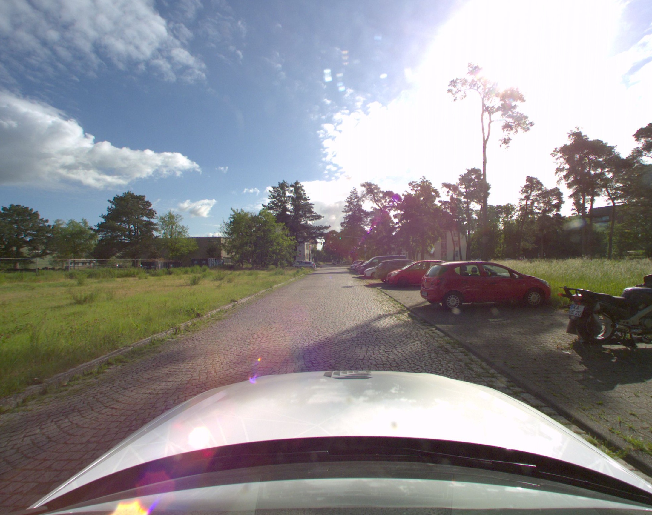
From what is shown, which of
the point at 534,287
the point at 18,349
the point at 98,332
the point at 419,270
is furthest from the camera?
the point at 419,270

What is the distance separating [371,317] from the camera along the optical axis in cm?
740

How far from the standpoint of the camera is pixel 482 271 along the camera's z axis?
8.53 meters

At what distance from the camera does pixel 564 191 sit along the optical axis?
6293 cm

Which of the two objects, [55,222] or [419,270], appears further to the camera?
[55,222]

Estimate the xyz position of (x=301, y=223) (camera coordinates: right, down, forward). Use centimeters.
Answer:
(-577, -856, 7466)

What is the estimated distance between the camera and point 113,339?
5.72 meters

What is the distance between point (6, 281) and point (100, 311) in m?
20.7

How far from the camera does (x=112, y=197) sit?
75005mm

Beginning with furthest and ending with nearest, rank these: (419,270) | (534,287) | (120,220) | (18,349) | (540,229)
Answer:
1. (120,220)
2. (540,229)
3. (419,270)
4. (534,287)
5. (18,349)

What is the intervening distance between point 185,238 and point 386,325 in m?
77.1

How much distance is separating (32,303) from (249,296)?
26.0ft

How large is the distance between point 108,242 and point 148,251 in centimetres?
964

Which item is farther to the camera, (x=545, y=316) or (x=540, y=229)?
(x=540, y=229)

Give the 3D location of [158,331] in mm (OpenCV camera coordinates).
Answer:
(-3637, 1602, 6606)

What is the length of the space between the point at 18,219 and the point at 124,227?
28977mm

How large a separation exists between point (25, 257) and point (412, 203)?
92.6 metres

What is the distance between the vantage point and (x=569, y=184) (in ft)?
134

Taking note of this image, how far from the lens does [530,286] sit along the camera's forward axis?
28.4ft

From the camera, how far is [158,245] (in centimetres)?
7462

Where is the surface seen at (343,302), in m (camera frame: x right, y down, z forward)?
(0.67, 1.56, 10.06)

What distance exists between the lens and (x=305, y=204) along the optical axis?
234 feet

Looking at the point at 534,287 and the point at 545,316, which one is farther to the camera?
the point at 534,287
